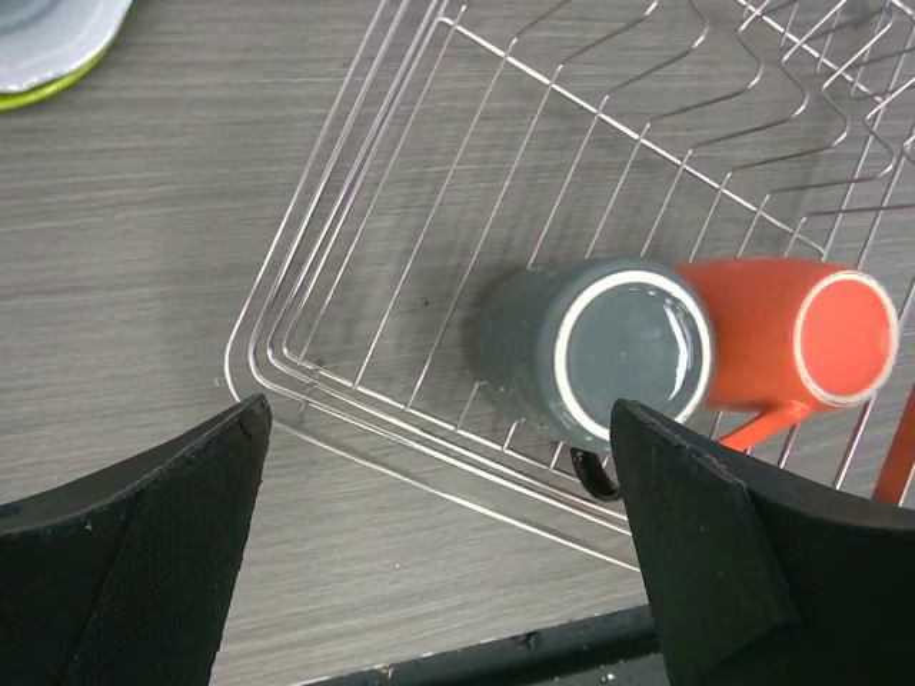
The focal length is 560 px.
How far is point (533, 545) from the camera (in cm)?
33.9
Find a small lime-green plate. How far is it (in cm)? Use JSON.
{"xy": [62, 85], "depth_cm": 25.6}
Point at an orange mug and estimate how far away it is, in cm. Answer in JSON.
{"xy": [805, 327], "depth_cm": 22.4}
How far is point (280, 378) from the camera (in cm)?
30.1
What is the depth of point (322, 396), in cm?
30.7
